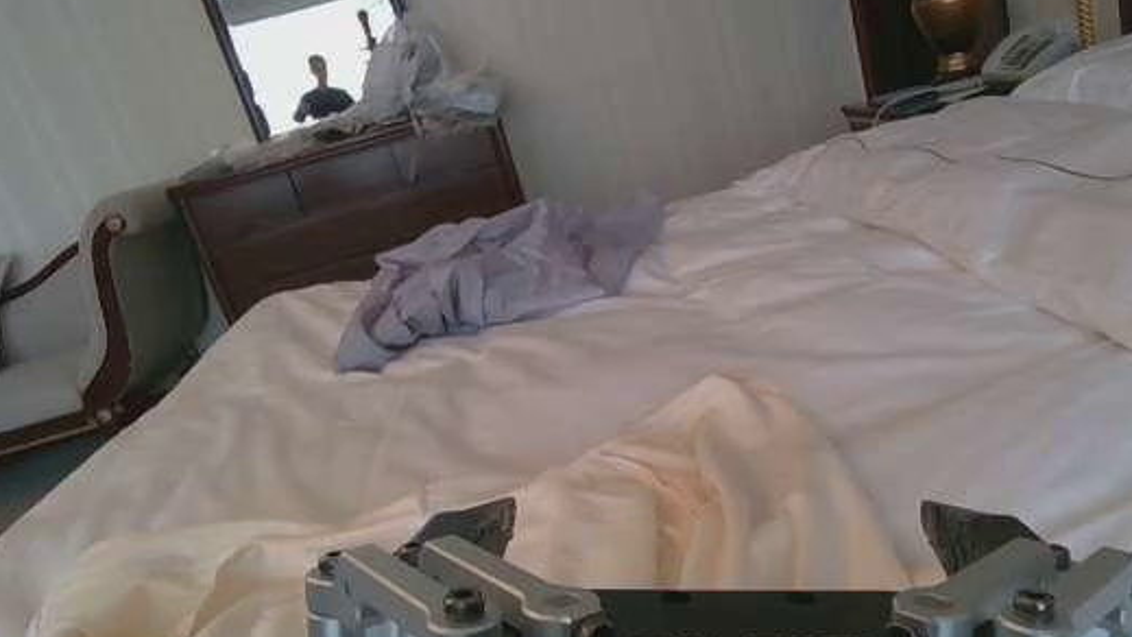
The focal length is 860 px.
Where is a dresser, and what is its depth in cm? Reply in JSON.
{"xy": [297, 217], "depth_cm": 299.6}
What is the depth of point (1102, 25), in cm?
216.5
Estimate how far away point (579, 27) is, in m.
3.472
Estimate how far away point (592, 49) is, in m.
3.502
